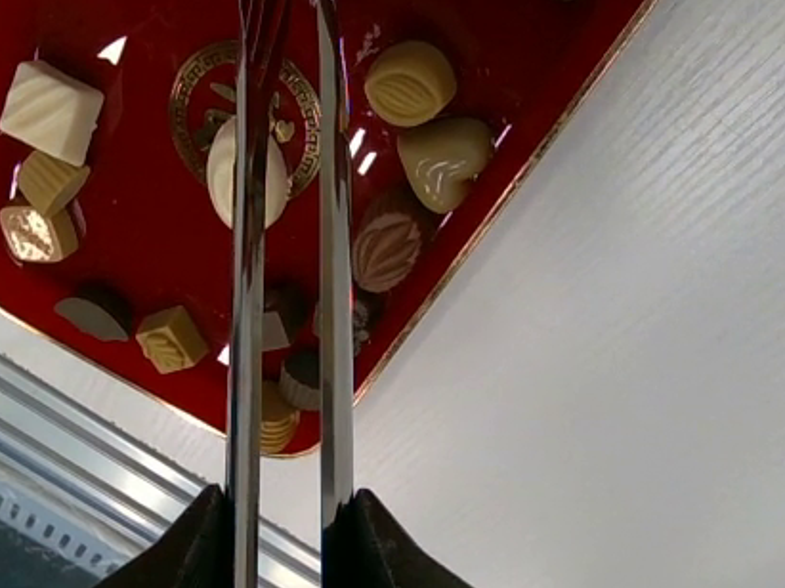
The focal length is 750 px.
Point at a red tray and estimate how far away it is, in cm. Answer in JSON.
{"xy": [526, 52], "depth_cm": 20.6}
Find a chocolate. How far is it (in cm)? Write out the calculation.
Pixel: (94, 310)
Edge pixels: (72, 298), (130, 327)
Size in pixels = √((130 − 72)² + (327 − 298)²) = 65 px
True size ≈ 2.6 cm
Depth = focal length × true size / size in pixels = 750 × 2.6 / 65 = 30.0 cm
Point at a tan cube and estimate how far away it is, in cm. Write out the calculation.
Pixel: (170, 338)
Edge pixels: (156, 314), (186, 367)
Size in pixels = √((186 − 156)² + (367 − 314)²) = 61 px
True size ≈ 2.4 cm
Depth = focal length × true size / size in pixels = 750 × 2.4 / 61 = 29.5 cm
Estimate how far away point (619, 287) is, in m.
0.245
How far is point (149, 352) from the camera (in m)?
0.301
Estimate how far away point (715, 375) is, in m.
0.255
